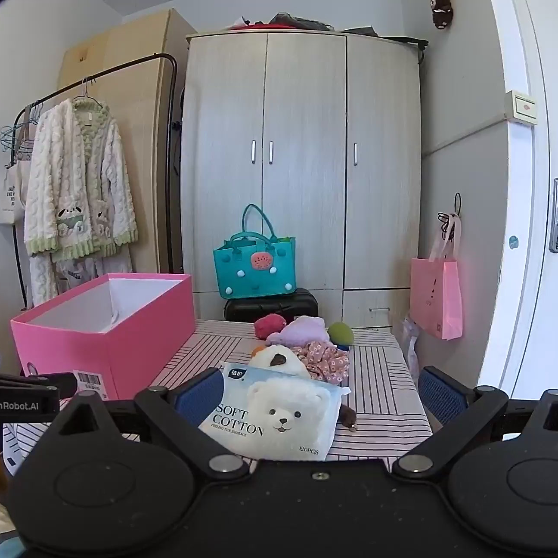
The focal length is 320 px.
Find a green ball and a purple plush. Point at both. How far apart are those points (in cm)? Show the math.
Green ball: pixel (341, 333), depth ≈ 53.6 cm
Purple plush: pixel (305, 332), depth ≈ 49.9 cm
Gap across the image ≈ 5.8 cm
Depth gap = 53.6 - 49.9 = 3.7 cm
Distance = √(gap across the image² + depth gap²) = √(5.8² + 3.7²) = 6.9 cm
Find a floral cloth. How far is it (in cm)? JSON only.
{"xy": [327, 362], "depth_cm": 42.9}
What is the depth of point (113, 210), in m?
1.13
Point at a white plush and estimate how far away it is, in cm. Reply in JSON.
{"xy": [282, 360], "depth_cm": 35.0}
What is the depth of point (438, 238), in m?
1.12
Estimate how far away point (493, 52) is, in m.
0.63
